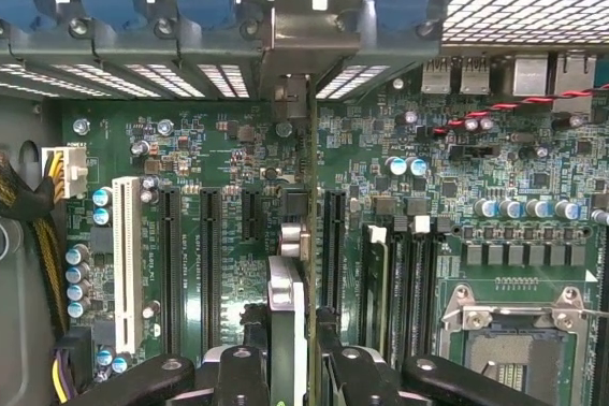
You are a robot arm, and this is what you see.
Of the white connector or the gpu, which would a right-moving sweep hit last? The gpu.
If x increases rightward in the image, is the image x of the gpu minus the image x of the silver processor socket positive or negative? Negative.
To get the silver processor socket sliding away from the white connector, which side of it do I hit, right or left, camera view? Left.
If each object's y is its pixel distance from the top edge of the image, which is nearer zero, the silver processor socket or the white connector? The white connector.
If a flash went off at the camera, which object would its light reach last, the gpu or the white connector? The white connector.
